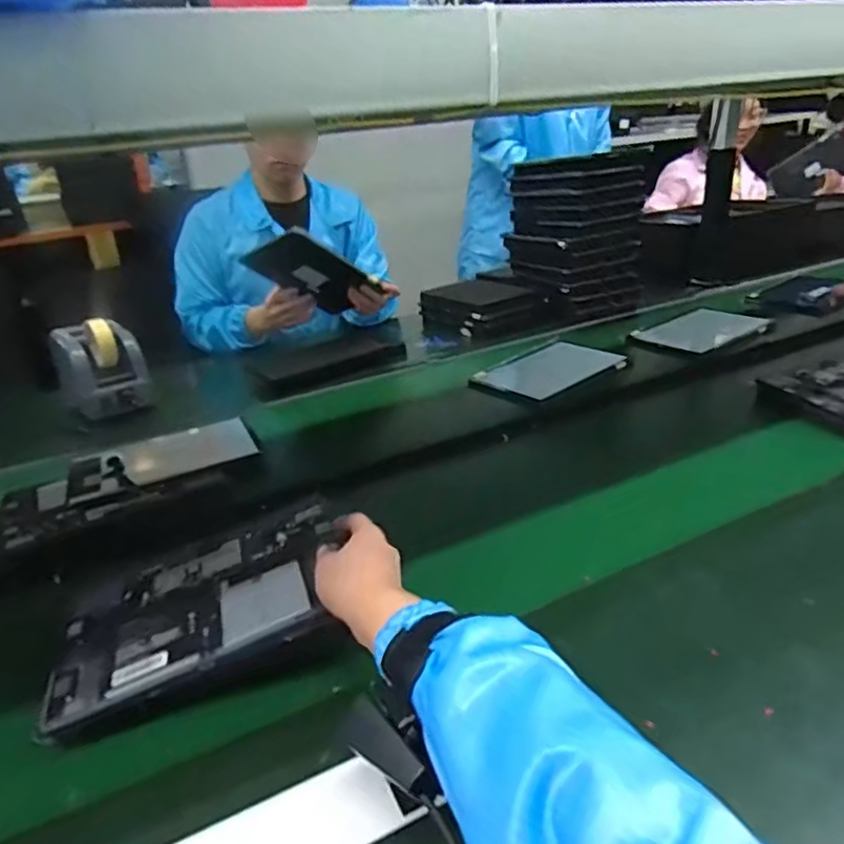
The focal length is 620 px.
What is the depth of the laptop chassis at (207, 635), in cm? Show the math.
Edges: (37, 732), (330, 615)
Actual size: about 27.8 cm
Size in the image = sqrt((330 - 37)^2 + (732 - 615)^2) = 315 px
Depth = focal length * actual size / size in the image = 620 * 27.8 / 315 = 54.7 cm
